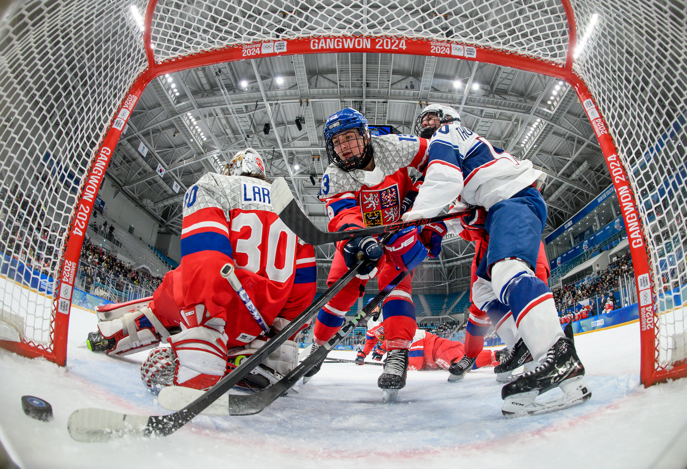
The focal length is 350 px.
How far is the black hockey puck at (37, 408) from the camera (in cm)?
80.7
